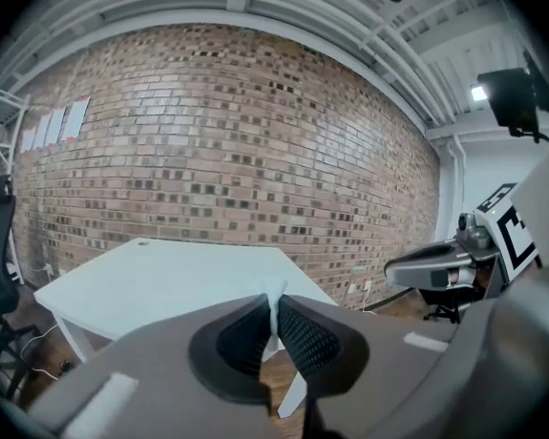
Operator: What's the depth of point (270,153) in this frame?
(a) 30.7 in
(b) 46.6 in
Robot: a
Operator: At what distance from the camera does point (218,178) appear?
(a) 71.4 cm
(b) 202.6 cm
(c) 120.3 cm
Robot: a
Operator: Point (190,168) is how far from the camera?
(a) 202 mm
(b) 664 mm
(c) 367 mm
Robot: b
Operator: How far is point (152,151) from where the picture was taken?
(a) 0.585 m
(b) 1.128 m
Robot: a
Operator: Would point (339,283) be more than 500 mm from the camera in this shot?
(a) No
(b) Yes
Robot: b
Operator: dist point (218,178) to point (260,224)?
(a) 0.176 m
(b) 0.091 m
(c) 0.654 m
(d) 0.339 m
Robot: d
